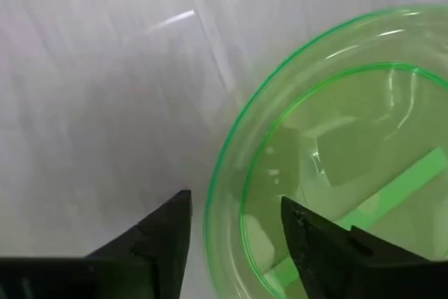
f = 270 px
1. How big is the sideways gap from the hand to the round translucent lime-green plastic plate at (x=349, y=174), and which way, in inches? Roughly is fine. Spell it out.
Right by two inches.
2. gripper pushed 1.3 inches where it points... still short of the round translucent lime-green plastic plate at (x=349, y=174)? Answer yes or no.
No.
